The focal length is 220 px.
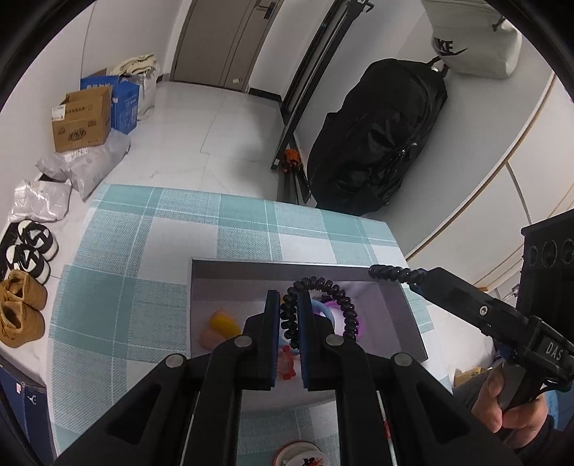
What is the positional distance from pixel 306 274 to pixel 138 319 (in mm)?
142

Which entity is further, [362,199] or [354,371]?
[362,199]

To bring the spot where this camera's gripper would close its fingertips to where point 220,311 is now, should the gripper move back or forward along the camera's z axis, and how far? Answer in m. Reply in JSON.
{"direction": "forward", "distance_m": 0.020}

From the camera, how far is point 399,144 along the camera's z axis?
0.369 metres

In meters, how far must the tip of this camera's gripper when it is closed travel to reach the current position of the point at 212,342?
0.067

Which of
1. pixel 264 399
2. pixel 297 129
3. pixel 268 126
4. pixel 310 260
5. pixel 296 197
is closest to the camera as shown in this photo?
pixel 264 399

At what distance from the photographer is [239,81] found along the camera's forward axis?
176.1cm

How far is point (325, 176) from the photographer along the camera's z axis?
1.713 feet

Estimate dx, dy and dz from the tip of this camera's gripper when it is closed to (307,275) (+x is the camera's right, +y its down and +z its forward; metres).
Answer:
(0.017, -0.011, 0.043)

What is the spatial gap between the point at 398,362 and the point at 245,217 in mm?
224

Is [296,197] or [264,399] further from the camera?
[296,197]

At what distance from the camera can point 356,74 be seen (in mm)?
699

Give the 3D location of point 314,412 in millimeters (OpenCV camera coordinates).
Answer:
(23, 141, 145)

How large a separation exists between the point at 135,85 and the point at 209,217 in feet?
3.824

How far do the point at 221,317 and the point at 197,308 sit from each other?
0.115 ft

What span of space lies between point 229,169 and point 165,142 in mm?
407

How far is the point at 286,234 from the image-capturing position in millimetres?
262

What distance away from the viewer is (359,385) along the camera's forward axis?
0.055 metres

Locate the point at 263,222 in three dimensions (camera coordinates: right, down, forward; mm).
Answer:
(-27, -26, 260)

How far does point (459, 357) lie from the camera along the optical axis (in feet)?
2.560

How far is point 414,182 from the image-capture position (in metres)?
0.449

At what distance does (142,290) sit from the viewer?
156 millimetres

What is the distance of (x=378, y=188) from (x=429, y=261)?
9.95 inches

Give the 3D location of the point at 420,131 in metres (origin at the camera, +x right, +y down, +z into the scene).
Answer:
(0.270, -0.227, 0.341)

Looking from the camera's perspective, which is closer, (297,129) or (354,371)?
(354,371)

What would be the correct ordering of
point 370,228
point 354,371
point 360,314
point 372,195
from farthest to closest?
1. point 372,195
2. point 370,228
3. point 360,314
4. point 354,371

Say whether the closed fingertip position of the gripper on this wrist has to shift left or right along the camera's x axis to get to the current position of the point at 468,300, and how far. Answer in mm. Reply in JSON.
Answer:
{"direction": "right", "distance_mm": 90}
